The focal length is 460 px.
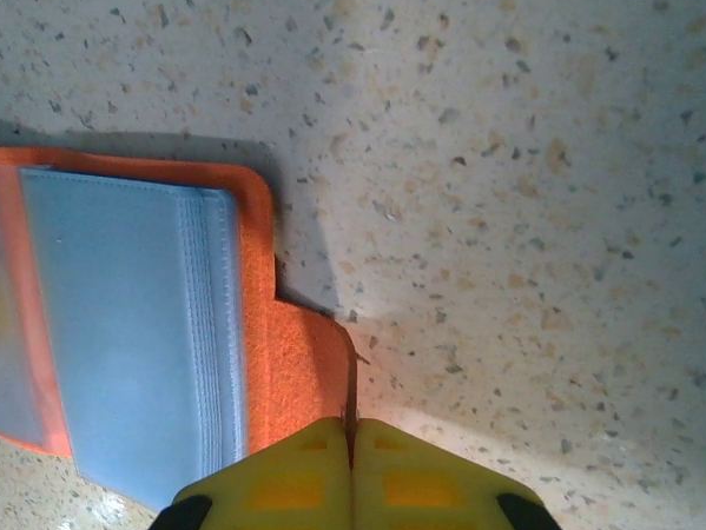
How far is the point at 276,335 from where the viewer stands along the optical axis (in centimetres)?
10.9

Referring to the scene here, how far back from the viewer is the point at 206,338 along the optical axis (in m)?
0.107

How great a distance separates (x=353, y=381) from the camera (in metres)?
0.106

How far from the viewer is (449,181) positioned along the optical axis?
87 mm

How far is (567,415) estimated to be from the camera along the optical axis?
90 mm

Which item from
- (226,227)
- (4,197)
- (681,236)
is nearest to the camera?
(681,236)

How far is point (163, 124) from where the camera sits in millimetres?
110

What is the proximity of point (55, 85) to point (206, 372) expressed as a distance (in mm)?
86

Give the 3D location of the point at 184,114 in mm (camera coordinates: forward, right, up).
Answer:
(107, -39, 35)

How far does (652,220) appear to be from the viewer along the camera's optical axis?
0.076 metres

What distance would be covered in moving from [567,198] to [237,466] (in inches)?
2.77

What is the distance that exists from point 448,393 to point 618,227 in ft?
0.153

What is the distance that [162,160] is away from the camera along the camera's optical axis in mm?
107

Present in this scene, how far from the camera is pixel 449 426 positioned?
0.330 feet

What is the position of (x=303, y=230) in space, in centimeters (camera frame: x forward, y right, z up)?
(10.2, -1.1, 0.8)

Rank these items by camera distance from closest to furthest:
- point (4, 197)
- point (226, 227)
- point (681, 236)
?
point (681, 236) → point (226, 227) → point (4, 197)

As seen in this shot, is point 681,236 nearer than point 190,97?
Yes

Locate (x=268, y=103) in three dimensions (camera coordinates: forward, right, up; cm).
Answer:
(9.8, -1.8, 3.4)

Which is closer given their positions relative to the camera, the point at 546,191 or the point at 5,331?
the point at 546,191

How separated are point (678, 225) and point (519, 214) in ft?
0.080

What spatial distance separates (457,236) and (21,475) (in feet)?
0.685

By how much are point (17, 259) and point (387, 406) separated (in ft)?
0.372

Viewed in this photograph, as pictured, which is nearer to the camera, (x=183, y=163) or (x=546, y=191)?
(x=546, y=191)
